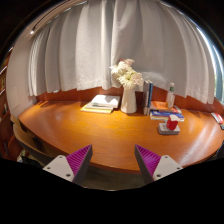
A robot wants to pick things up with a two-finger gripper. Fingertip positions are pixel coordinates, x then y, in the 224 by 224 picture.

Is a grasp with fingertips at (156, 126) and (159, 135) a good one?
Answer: No

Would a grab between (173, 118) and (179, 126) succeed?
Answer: Yes

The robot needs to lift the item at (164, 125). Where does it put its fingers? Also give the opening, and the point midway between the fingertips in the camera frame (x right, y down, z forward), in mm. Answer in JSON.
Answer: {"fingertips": [[167, 118], [178, 122]], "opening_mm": 76, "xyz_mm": [344, 49, 406]}

